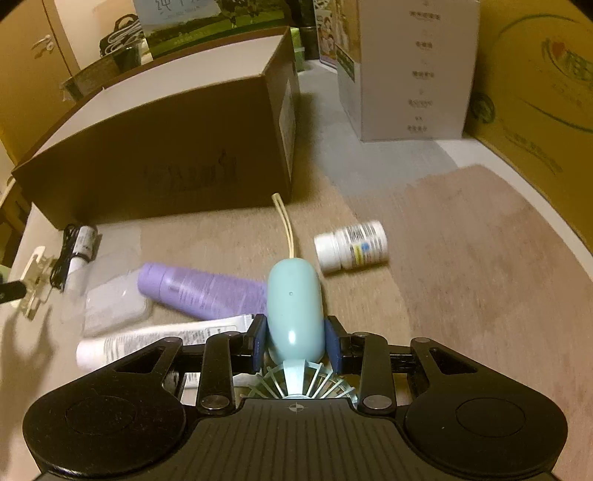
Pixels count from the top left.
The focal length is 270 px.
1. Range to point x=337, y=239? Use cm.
17.9 cm
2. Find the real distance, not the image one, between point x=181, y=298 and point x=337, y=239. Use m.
0.111 m
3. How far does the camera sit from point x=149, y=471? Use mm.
34 mm
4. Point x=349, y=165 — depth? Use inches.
10.3 in
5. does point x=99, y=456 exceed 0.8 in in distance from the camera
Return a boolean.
true
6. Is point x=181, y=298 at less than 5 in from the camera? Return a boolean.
false
